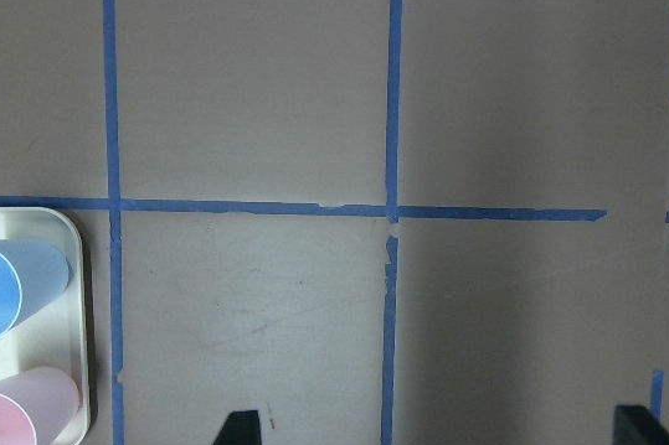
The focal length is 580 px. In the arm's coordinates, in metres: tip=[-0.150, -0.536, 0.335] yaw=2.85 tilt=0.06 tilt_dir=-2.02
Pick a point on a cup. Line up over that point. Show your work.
Cup: pixel (34, 403)
Spot straight below the gripper: (403, 258)
Offset right in the image ≈ -0.289 m
Offset up in the image ≈ -0.098 m
Image right, in the arm's axes = (cos(yaw), sin(yaw)) = (cos(2.85), sin(2.85)) = (-0.958, 0.287)
Image up, in the arm's axes = (-sin(yaw), cos(yaw)) = (-0.287, -0.958)
Move = offset right × image right + offset up × image up = -0.289 × (-0.958, 0.287) + (-0.098) × (-0.287, -0.958) = (0.305, 0.011) m
Target = tip + move = (-0.150, -0.536) + (0.305, 0.011) = (0.155, -0.525) m
Distance to move = √(0.305² + 0.011²) = 0.305 m
Lined up already (within 0.02 m)? 0.305 ≥ 0.02, so no
